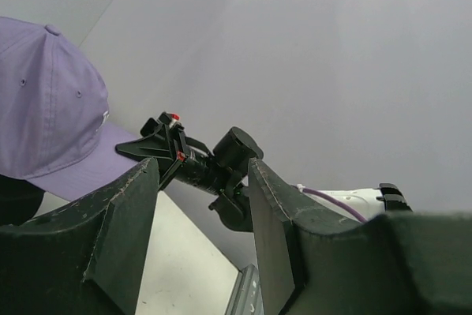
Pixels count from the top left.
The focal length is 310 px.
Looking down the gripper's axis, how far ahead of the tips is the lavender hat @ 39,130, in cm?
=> 10.9cm
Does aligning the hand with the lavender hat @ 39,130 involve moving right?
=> nope
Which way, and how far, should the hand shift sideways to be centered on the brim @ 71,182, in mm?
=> left 156mm
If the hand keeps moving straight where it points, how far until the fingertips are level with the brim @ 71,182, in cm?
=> 9.2cm
